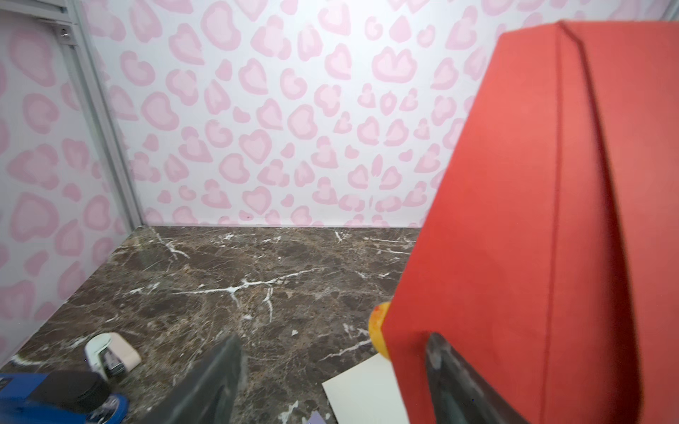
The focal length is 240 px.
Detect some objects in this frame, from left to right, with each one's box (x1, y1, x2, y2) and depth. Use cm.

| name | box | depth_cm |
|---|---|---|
| white plastic object | [85, 332, 141, 380] | 30.3 |
| white square paper | [322, 354, 409, 424] | 31.4 |

